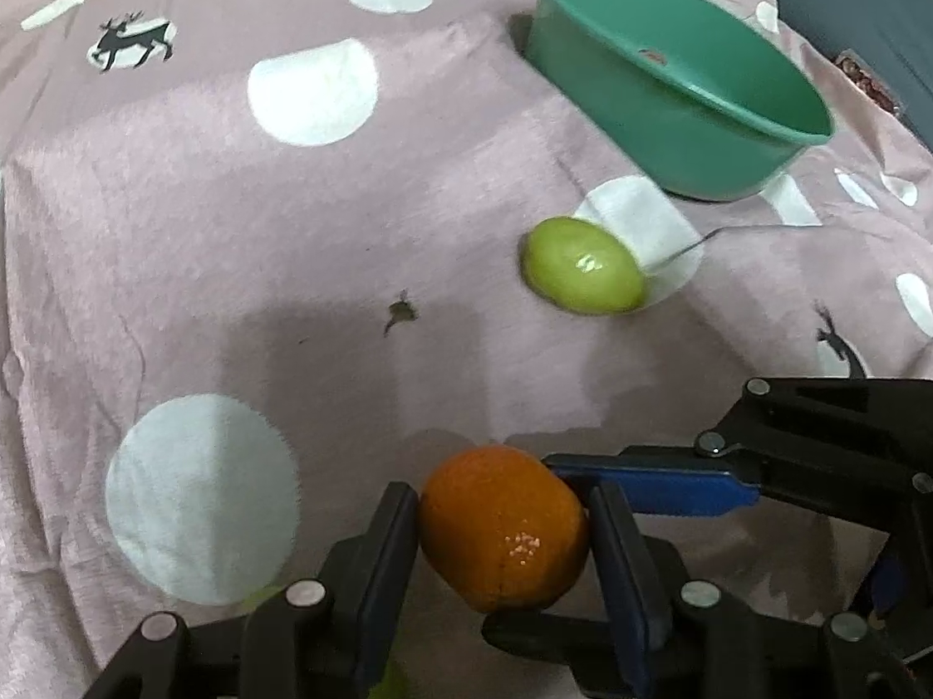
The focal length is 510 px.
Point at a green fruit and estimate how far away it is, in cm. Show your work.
Pixel: (576, 263)
Endpoints: (525, 240), (644, 299)
Apparent size = √((644 - 525)² + (299 - 240)²) = 133 px
Physical size ≈ 5.3 cm
Depth = focal length · physical size / apparent size = 510 · 5.3 / 133 = 20.3 cm
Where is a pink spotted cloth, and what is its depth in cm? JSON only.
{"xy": [133, 387], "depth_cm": 14.3}
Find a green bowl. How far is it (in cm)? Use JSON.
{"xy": [705, 106], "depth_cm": 19.9}
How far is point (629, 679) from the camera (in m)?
0.07
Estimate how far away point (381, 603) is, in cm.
8.0
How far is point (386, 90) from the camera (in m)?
0.23
